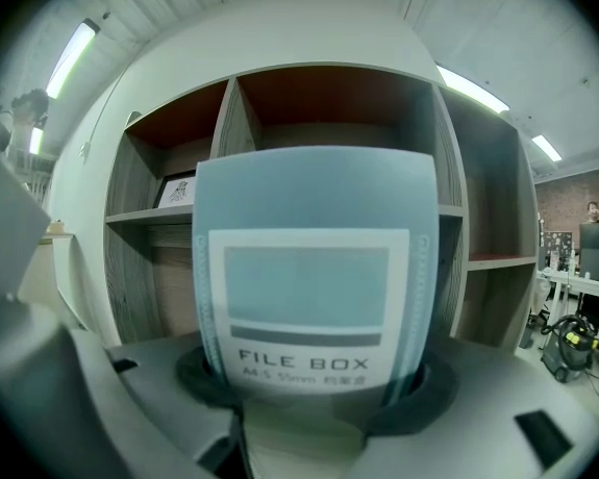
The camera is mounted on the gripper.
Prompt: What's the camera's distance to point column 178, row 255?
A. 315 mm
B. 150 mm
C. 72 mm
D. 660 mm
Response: A. 315 mm

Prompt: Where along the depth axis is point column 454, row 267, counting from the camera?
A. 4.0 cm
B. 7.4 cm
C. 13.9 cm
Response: C. 13.9 cm

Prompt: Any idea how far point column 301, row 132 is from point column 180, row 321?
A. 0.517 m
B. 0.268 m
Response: A. 0.517 m

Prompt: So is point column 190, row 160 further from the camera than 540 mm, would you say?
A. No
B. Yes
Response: A. No

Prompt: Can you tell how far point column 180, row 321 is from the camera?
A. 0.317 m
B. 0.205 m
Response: A. 0.317 m

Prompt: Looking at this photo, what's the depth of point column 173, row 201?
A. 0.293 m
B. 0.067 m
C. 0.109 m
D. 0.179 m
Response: A. 0.293 m

